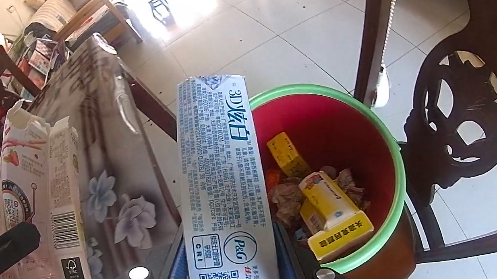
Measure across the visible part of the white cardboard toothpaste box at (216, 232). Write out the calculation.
True span ≈ 3.5 cm
Opposite edges: (184, 237), (271, 225)
Span in the image = √((271 - 184)² + (237 - 225)²) = 88 px
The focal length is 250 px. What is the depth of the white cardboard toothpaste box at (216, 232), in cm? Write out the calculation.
Distance = focal length × true span / span in the image = 250 × 3.5 / 88 = 9.9 cm
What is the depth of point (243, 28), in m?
1.449
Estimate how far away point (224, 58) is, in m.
1.389
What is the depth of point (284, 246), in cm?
9.4
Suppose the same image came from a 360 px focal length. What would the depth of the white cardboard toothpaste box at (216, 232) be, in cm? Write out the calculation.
Distance = focal length × true span / span in the image = 360 × 3.5 / 88 = 14.3 cm
